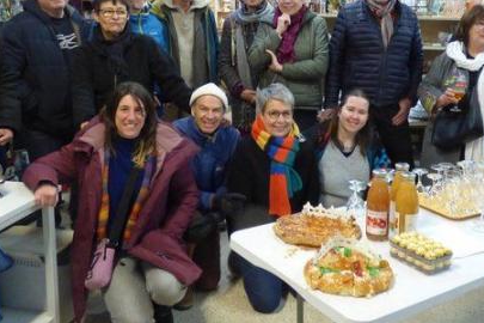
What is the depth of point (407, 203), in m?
1.760
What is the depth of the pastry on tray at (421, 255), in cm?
157.0
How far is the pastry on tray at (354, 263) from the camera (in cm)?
147.9
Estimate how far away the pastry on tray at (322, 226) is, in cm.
178.4
